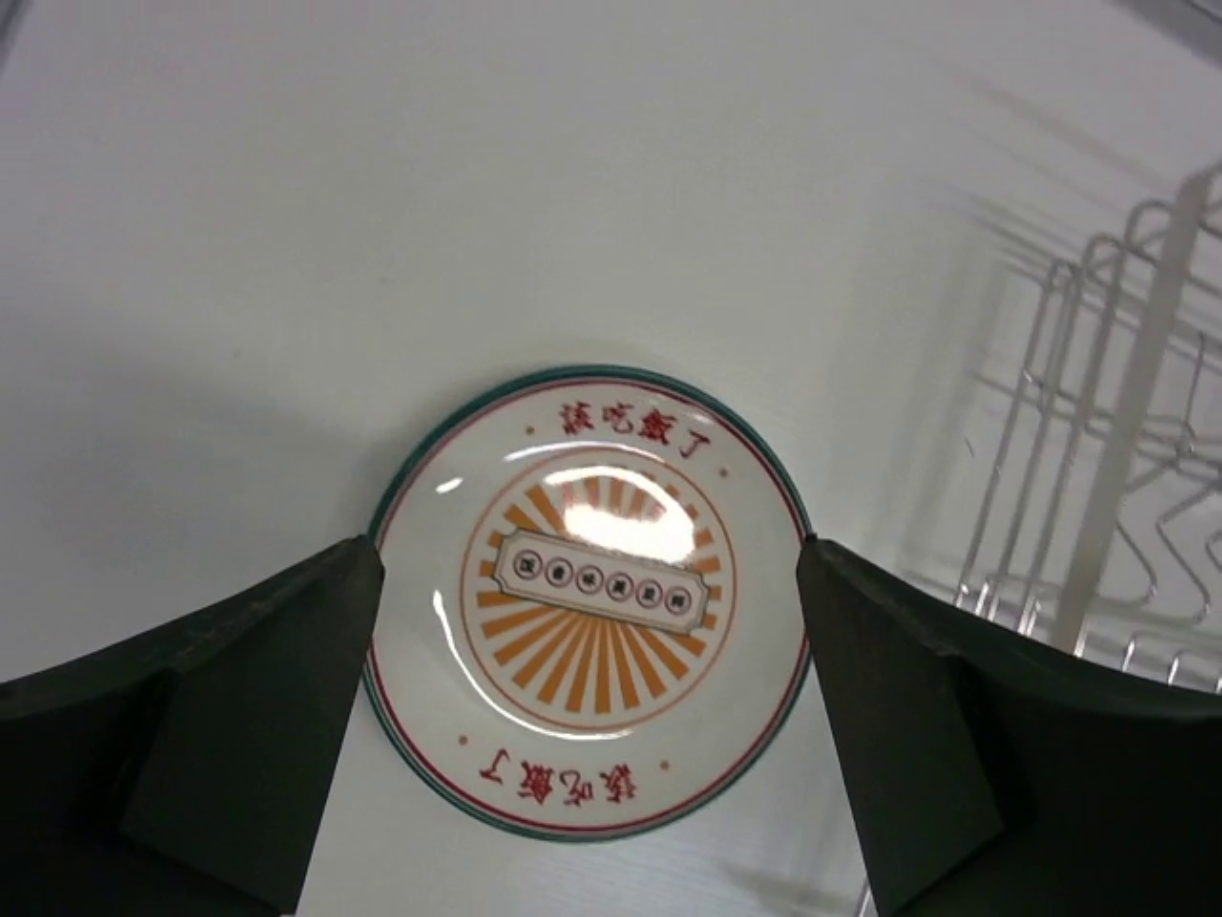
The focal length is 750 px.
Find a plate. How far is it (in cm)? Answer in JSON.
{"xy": [590, 602], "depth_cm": 33.1}
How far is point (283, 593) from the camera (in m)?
0.11
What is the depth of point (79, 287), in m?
0.29
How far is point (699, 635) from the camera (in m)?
0.34
